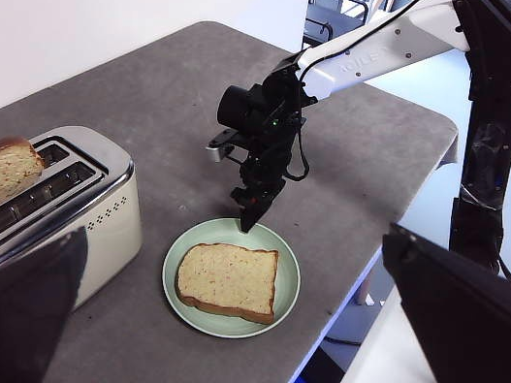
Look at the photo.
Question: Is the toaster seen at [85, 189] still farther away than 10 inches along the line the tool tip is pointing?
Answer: yep

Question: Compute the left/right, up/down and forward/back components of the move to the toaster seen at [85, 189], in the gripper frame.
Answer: You'd move 7.2 inches left, 6.1 inches down and 14.3 inches forward.

